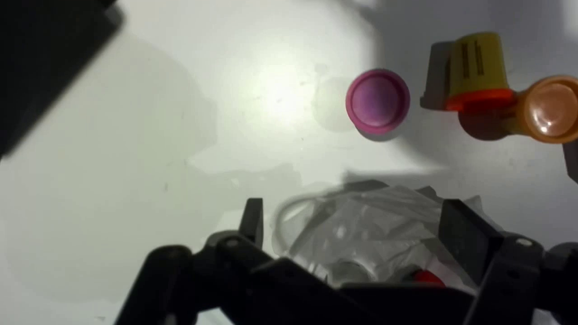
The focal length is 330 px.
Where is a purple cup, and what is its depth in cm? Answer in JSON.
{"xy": [378, 93], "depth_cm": 26.9}
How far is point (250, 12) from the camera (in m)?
0.329
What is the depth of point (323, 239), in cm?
32.0
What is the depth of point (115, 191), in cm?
37.1
